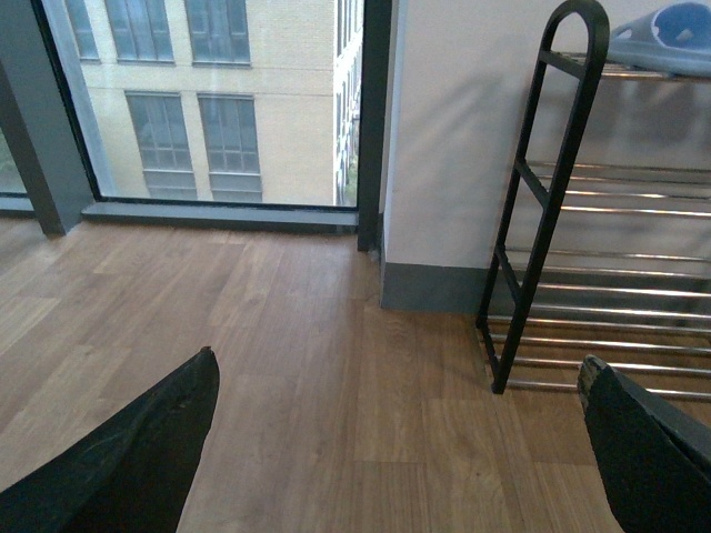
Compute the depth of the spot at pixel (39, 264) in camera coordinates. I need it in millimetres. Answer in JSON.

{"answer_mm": 1115}

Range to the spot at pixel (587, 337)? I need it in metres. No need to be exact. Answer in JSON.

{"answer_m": 0.87}

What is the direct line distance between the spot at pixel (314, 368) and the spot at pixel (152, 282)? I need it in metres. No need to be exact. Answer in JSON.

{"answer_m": 0.50}

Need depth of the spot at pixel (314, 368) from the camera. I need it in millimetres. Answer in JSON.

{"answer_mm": 803}

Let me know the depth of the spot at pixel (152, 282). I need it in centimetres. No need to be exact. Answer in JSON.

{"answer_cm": 105}

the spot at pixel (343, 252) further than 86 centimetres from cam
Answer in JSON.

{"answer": true}

